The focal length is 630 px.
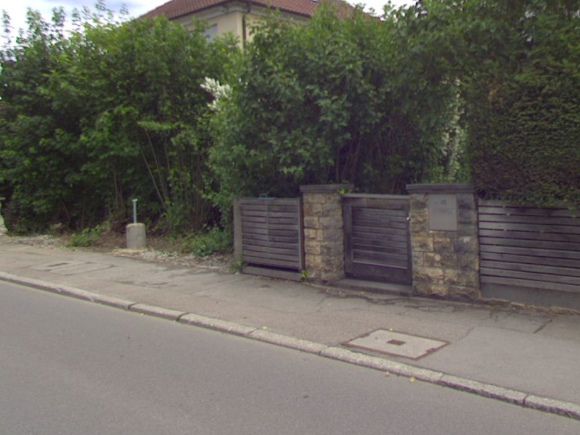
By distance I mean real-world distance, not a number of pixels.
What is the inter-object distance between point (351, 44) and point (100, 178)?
11.1 meters

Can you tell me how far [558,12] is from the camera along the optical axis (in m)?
6.17

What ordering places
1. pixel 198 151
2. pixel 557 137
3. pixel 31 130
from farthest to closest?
pixel 31 130, pixel 198 151, pixel 557 137

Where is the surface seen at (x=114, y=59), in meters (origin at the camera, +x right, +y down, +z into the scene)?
(-4.06, -3.57, 14.69)

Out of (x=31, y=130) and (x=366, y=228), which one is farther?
(x=31, y=130)

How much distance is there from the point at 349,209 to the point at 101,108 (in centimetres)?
951

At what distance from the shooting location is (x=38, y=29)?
1589 cm

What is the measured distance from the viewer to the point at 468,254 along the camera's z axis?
6582 mm

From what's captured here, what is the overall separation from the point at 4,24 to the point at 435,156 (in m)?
12.0

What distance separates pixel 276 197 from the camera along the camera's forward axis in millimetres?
8603

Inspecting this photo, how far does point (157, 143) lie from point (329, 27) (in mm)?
8217

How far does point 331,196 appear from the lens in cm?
797

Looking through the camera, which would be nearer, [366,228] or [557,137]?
[557,137]

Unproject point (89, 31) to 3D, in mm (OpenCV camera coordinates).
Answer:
(-4537, -4120, 14377)

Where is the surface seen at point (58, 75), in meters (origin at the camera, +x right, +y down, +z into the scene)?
(-5.45, -3.28, 15.07)

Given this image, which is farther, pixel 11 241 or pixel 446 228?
pixel 11 241

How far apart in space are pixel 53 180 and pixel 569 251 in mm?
13680

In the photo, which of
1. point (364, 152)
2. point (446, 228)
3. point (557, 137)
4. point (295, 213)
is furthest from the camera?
point (364, 152)

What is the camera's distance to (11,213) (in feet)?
56.7

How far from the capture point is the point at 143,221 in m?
13.5

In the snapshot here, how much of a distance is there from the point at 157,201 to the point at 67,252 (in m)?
3.66

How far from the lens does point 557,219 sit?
236 inches

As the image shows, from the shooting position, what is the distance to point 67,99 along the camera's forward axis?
1539 cm
